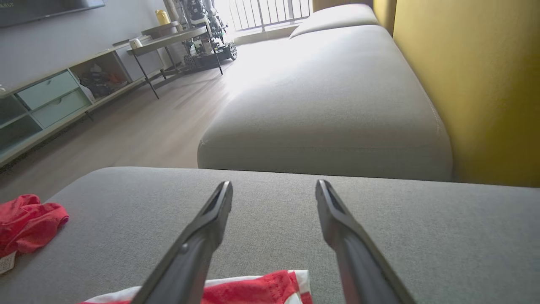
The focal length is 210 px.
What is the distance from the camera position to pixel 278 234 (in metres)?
0.223

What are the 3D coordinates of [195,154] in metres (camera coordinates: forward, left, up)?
(1.146, 0.410, 0.079)

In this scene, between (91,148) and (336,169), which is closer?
(336,169)

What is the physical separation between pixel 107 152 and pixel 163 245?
1.511 metres

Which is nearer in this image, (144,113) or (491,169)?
(491,169)

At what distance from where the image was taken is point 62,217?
303mm

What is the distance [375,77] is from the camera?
0.531 meters

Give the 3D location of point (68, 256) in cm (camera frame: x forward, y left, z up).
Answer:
(25.9, 26.4, -11.4)

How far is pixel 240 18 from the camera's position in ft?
11.209

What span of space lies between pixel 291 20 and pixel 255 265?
12.878 ft

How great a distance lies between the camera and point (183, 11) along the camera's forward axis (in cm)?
233.4

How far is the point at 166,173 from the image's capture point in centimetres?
38.2

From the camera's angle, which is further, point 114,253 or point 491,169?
point 491,169

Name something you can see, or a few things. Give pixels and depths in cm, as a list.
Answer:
- yellow wall (472, 84): 34.8 cm

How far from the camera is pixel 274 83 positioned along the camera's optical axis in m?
0.632

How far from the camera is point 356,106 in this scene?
0.440m

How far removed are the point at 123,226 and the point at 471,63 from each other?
0.623 meters

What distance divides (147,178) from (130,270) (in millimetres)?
197
